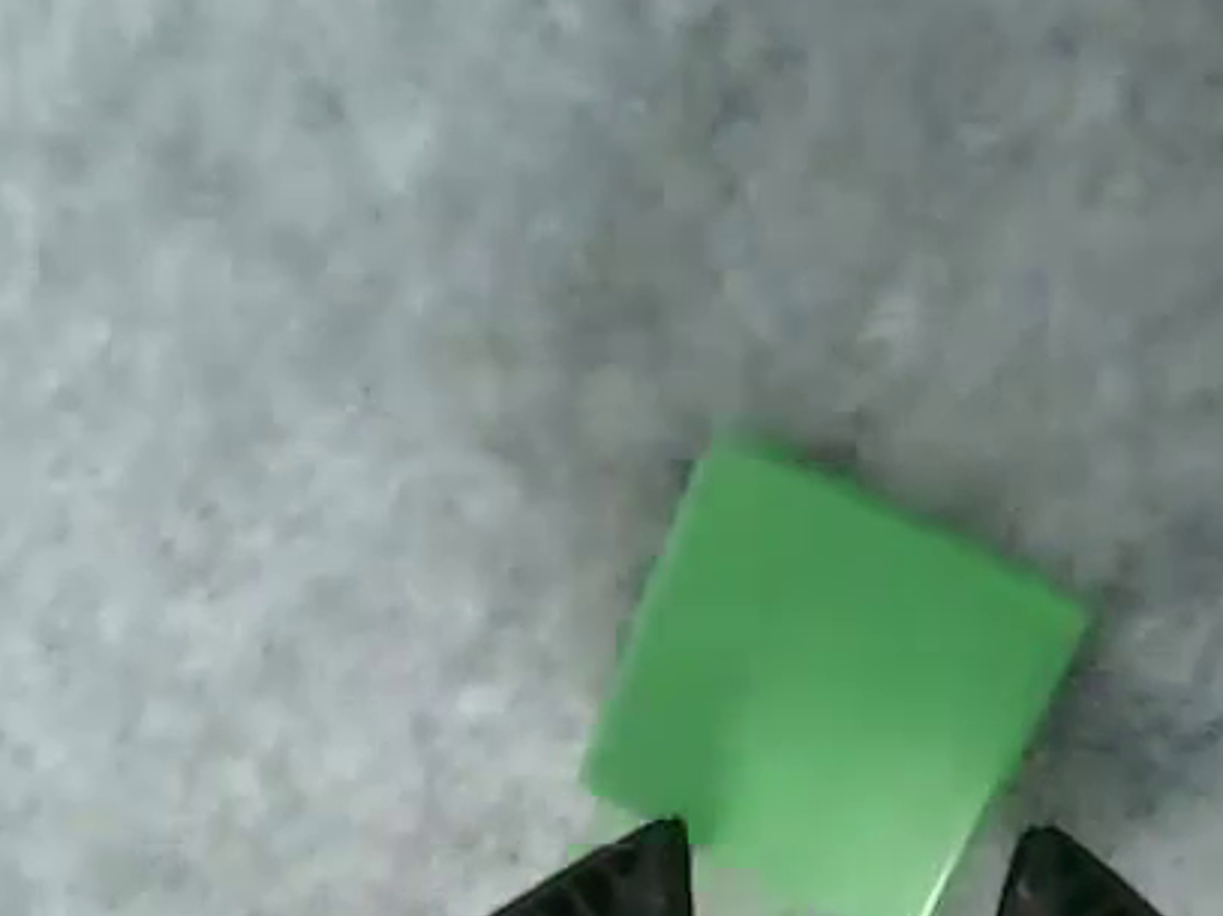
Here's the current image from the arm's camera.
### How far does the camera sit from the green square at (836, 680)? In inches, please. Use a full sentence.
Along the camera's viewing axis, the green square at (836, 680) is 4.8 inches out.

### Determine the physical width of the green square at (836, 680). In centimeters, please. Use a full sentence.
The breadth of the green square at (836, 680) is about 3.7 centimeters.

